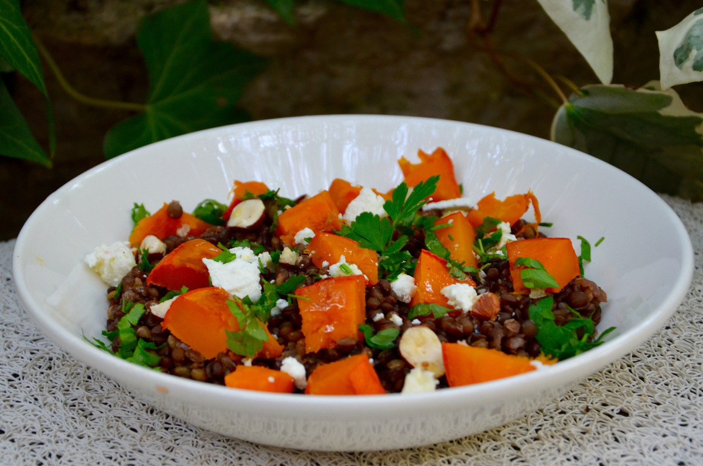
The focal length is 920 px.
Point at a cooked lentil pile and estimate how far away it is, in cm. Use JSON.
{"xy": [382, 304], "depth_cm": 29.9}
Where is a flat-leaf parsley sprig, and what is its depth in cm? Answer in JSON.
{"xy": [391, 225], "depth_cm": 34.0}
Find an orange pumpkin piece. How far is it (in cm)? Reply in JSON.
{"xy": [210, 323], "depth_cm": 28.8}
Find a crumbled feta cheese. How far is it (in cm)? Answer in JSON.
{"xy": [236, 277], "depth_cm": 30.4}
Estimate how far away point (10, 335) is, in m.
0.335
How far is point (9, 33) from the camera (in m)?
0.354
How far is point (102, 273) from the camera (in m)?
0.330
